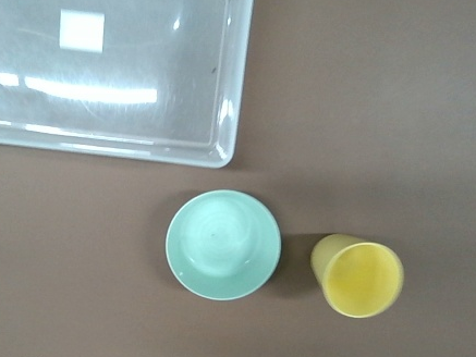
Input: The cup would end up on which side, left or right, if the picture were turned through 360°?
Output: right
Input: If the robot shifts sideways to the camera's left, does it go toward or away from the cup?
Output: away from
